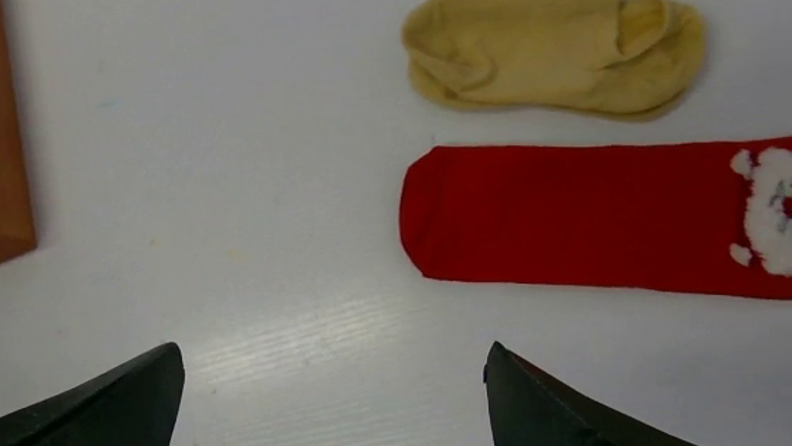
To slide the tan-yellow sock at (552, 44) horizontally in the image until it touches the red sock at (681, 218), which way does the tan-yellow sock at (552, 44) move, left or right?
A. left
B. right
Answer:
B. right
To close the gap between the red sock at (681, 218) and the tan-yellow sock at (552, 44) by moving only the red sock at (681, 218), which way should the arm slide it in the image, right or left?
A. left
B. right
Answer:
A. left
